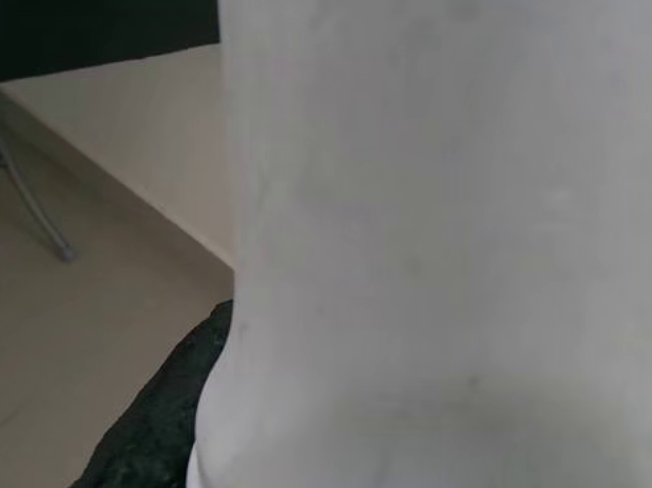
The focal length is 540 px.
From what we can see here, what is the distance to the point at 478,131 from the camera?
53mm

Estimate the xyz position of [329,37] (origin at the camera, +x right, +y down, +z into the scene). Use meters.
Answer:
(0.000, -0.020, 0.053)

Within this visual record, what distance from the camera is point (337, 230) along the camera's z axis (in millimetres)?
59

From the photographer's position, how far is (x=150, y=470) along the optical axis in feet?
0.20

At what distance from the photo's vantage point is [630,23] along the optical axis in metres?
0.05

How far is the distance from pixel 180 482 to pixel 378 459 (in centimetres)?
2.3

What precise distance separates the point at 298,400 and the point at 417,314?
19 millimetres

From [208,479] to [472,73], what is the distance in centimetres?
5.3

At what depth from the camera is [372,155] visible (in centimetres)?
5.4

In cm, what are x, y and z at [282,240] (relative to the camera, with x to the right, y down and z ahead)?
(-0.5, 0.0, 6.5)

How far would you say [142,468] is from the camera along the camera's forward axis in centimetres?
6.1

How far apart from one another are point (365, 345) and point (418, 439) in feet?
0.04

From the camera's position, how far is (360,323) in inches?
2.38

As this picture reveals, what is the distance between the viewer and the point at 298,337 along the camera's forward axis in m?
0.07

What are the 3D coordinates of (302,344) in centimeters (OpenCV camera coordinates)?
(-0.3, 1.2, 6.5)

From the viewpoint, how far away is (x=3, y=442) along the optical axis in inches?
33.67
